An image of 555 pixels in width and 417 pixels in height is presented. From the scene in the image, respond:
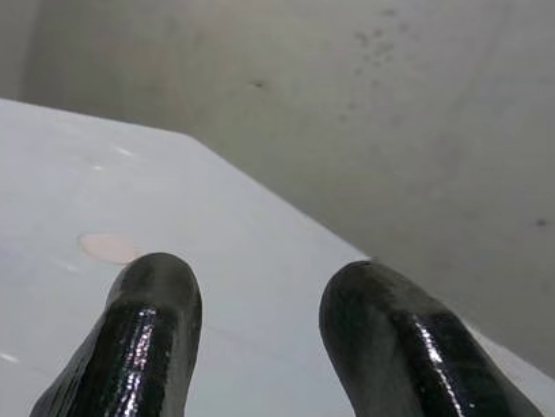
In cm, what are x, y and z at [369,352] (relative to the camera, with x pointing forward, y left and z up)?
(8.5, -1.4, -2.2)

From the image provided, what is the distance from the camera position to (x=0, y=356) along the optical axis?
0.261 m

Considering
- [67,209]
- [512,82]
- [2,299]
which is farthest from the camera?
[512,82]

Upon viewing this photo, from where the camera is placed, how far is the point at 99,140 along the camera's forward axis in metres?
0.709

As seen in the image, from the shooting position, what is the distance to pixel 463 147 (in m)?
0.897

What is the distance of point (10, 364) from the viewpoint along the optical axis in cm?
25.8

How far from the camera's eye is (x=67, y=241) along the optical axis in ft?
1.328

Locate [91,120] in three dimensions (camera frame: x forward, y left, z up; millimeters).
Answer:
(770, 262, 125)

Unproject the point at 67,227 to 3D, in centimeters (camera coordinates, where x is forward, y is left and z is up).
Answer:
(42.8, 16.7, -1.5)

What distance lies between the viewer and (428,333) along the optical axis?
7.3 centimetres

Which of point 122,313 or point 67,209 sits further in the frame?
point 67,209

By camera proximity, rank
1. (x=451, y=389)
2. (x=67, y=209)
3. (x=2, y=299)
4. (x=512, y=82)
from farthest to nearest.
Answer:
(x=512, y=82), (x=67, y=209), (x=2, y=299), (x=451, y=389)

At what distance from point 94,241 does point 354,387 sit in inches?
14.41

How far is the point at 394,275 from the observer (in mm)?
96

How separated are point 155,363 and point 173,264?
1.25 inches

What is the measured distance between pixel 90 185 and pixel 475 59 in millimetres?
641

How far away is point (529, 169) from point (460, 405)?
2.886ft

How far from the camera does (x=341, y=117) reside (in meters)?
1.007

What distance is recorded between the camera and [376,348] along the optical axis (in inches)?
3.23

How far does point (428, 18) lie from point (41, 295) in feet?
2.632

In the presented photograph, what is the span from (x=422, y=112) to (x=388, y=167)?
0.103 meters

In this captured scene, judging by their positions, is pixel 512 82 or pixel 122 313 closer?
pixel 122 313

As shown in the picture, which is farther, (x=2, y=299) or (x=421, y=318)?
(x=2, y=299)
